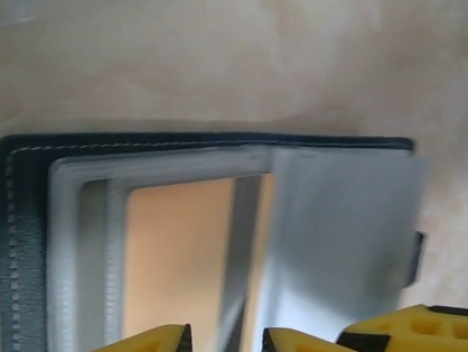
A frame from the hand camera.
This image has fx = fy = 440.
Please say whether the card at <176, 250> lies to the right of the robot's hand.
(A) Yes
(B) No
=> (B)
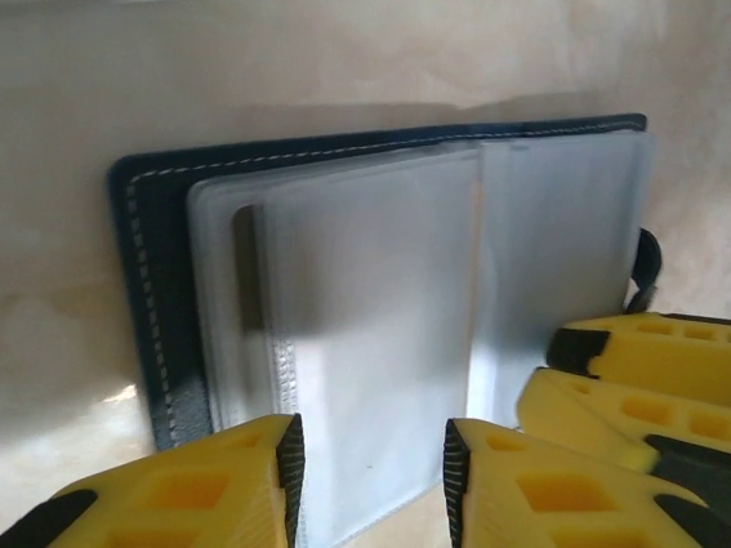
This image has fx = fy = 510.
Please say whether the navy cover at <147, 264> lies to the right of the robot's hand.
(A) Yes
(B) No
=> (B)
